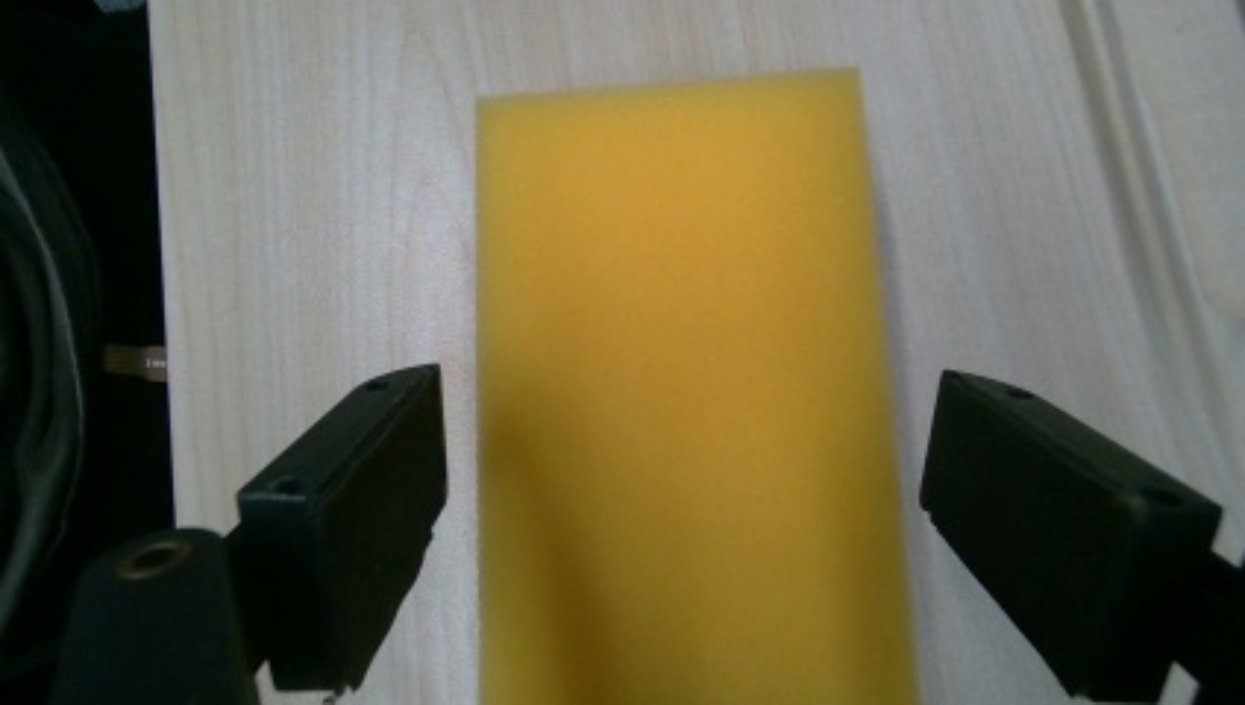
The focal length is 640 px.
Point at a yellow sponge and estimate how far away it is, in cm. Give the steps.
Pixel: (694, 580)
Endpoints: (478, 392), (884, 387)
Size in pixels = sqrt((884 - 478)**2 + (392 - 387)**2) = 406 px
Physical size ~ 6.7 cm
Depth = focal length * physical size / size in pixels = 640 * 6.7 / 406 = 10.6 cm
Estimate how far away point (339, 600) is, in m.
0.066
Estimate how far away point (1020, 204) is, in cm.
13.8
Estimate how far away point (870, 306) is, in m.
0.106
